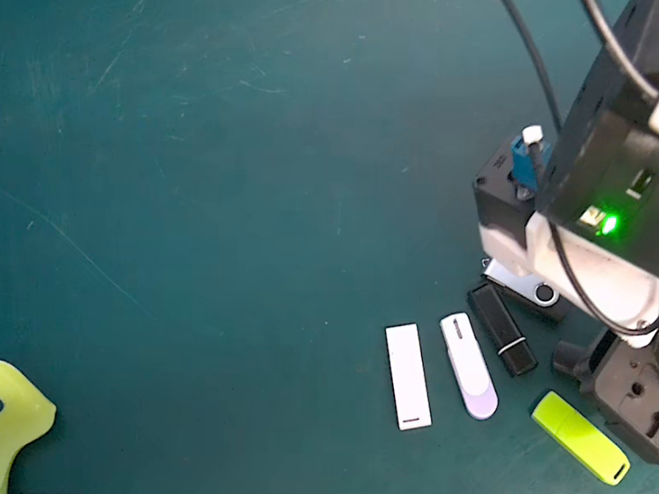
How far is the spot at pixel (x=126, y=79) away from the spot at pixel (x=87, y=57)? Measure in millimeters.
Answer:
The distance is about 32 mm.
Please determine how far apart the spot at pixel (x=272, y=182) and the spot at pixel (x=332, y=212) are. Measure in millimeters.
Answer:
Best guess: 42 mm.
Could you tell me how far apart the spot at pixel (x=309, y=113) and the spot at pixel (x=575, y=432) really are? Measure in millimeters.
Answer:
About 248 mm apart.
